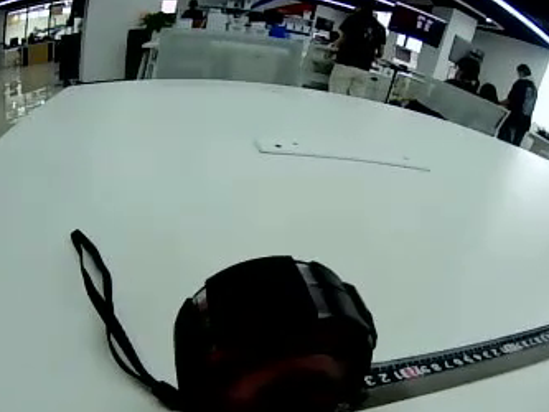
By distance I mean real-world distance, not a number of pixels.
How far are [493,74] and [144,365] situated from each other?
24.899 feet

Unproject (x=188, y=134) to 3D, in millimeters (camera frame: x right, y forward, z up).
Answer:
(-129, 510, 112)

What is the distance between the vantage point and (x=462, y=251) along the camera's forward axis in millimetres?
335

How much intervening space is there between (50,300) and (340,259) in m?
0.228

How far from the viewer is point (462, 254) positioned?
1.072 ft

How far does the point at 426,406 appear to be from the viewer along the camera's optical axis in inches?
6.45

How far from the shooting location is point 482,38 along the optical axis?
5954 mm

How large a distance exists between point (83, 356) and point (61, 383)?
2.1cm

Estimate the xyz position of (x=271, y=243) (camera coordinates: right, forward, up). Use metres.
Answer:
(-0.003, 0.288, -0.031)

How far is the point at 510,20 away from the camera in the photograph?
4.773 meters

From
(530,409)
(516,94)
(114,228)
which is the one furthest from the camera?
(516,94)

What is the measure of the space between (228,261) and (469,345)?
188 mm

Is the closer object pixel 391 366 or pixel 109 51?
pixel 391 366

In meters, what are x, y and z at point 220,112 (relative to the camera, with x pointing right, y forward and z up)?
(-0.105, 0.640, 0.179)

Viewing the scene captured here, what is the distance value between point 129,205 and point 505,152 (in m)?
1.232

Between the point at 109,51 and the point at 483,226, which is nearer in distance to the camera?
the point at 483,226

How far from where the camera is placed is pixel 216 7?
17.938 feet

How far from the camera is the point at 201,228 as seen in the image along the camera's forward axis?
0.294 meters

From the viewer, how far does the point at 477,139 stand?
1087 mm

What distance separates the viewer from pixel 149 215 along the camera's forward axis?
301 millimetres

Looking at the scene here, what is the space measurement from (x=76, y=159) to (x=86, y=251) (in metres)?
0.212

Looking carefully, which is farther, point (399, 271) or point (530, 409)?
point (399, 271)

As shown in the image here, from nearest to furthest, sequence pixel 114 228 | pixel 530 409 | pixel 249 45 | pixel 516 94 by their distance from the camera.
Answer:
pixel 530 409 < pixel 114 228 < pixel 249 45 < pixel 516 94
